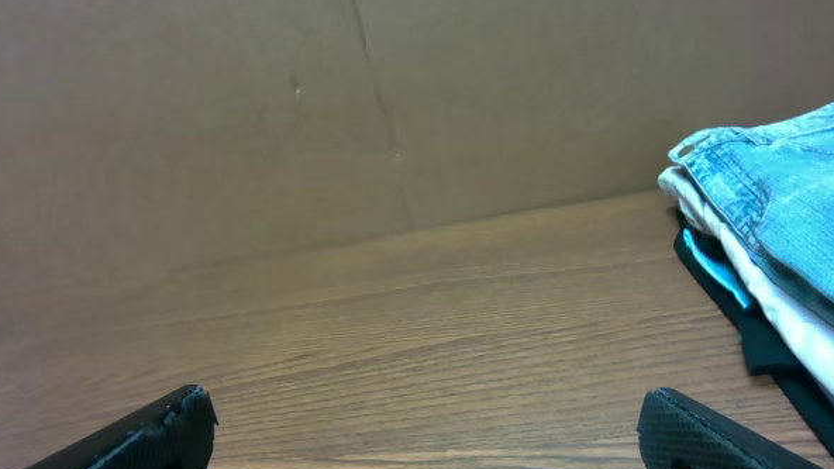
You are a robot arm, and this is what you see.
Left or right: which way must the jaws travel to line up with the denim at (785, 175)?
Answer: Right
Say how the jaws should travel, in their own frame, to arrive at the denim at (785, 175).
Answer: Right by 11.0 inches, down by 1.0 inches, forward by 10.8 inches
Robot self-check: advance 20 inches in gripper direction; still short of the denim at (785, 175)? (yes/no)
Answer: No
